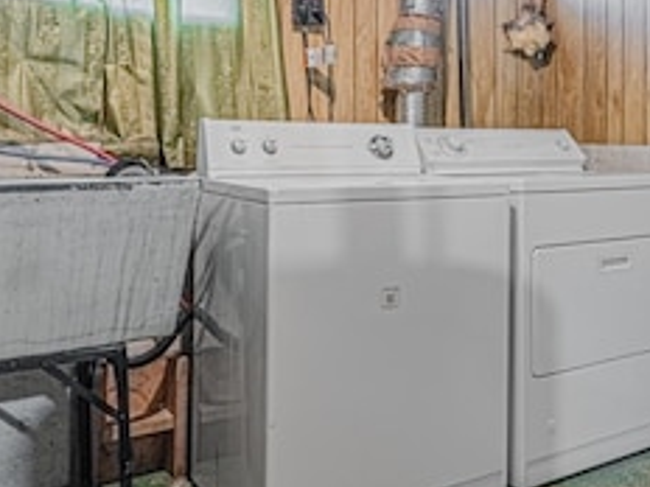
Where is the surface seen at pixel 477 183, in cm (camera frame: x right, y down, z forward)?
(43, -17, 228)

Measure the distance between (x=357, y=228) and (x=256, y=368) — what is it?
41 cm

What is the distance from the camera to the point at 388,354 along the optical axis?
2186 mm

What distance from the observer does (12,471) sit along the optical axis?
273 cm

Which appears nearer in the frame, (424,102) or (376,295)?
(376,295)

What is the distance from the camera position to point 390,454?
2.22 metres

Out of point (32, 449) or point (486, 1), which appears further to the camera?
point (486, 1)

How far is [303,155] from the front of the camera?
2651mm

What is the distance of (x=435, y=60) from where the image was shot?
9.91 feet

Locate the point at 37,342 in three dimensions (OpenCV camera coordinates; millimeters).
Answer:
(-582, 202, 2023)

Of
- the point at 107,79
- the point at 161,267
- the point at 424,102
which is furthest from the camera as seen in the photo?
the point at 424,102

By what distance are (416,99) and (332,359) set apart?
128cm

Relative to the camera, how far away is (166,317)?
2.12m

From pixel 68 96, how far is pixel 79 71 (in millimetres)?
82

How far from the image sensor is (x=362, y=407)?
2.17 metres

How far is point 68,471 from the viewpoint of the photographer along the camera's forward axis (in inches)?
110

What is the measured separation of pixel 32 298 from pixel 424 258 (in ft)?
2.91

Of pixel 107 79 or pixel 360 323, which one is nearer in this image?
pixel 360 323

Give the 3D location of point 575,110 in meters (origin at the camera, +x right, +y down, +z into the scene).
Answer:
(1.06, -0.56, 3.37)

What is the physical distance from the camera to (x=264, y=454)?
211cm

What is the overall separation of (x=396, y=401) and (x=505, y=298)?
0.43 m

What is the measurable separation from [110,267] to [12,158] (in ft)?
2.40

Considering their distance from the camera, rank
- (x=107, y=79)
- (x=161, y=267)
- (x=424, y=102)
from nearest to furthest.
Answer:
(x=161, y=267), (x=107, y=79), (x=424, y=102)
